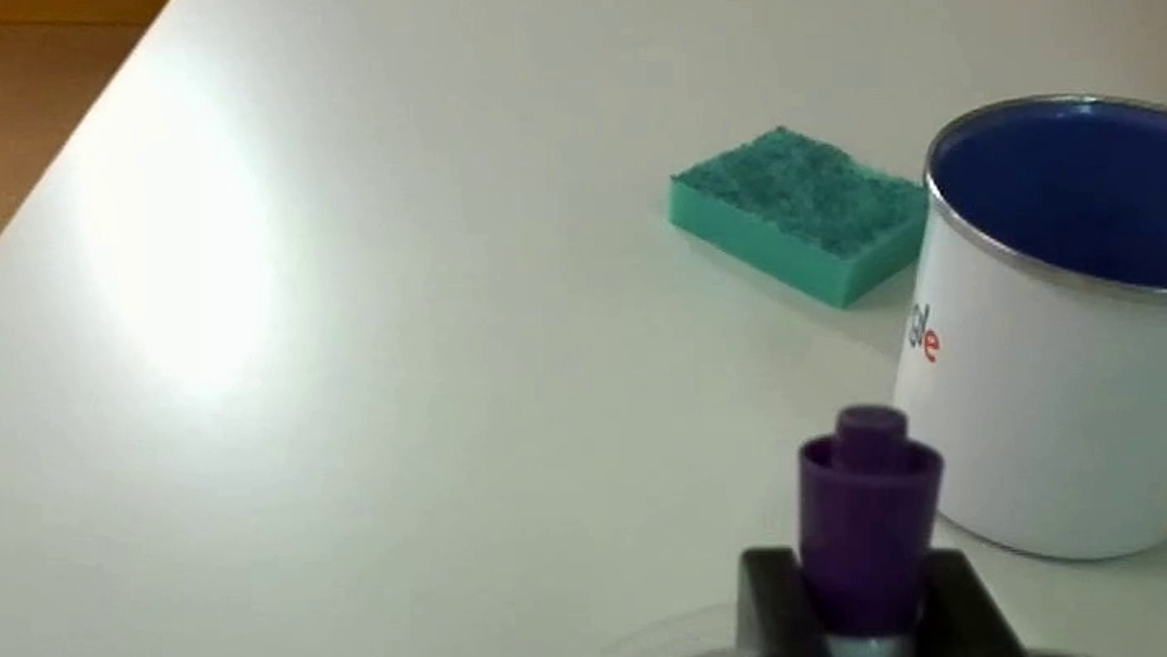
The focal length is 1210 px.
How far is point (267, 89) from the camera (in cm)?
53.9
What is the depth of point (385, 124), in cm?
51.8
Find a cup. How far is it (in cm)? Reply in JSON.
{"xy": [1136, 234], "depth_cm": 35.5}
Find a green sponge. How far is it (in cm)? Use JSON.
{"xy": [813, 218], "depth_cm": 43.3}
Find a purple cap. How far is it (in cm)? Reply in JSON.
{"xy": [864, 468], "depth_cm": 15.6}
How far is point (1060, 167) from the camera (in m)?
0.35
